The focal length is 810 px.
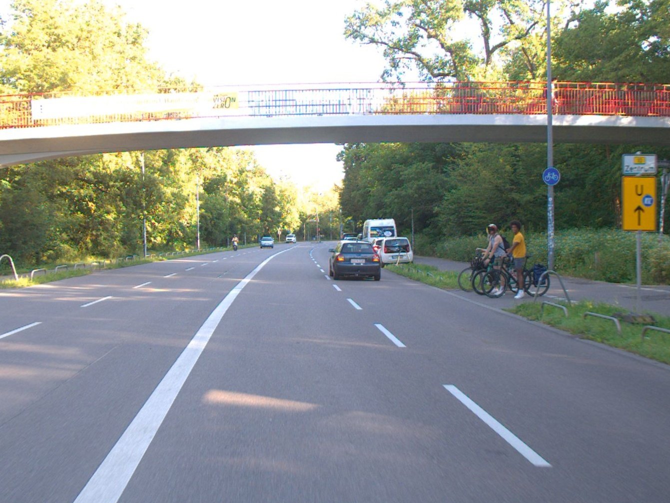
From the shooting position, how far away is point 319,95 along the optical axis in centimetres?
3172

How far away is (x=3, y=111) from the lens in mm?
37017

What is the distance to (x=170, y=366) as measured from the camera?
30.9 ft

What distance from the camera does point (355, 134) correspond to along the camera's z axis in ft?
107

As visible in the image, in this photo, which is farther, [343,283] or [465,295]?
[343,283]

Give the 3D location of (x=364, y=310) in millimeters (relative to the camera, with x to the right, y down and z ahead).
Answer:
(624, 1183, 17045)

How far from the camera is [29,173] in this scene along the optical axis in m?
39.5

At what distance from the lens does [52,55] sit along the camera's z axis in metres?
40.7

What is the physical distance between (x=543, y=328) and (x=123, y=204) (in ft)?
162

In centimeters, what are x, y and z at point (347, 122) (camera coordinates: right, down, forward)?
(51, -484, 3177)

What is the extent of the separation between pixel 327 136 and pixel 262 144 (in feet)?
9.38

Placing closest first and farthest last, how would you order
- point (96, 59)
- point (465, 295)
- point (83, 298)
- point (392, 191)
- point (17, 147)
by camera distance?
point (83, 298) < point (465, 295) < point (17, 147) < point (96, 59) < point (392, 191)

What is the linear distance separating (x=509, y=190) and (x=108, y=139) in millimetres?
22239

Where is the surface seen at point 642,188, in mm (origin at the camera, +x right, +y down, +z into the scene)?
(5201, -1014, 14003)

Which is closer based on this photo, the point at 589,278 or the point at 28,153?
the point at 589,278

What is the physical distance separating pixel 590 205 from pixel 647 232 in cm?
4219

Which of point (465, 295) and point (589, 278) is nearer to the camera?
point (465, 295)

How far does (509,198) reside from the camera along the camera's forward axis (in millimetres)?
43556

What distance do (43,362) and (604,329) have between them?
855 cm

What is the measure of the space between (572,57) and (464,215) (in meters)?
10.8

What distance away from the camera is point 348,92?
104ft

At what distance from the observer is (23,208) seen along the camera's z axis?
1436 inches

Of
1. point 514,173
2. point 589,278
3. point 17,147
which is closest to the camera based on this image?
point 589,278
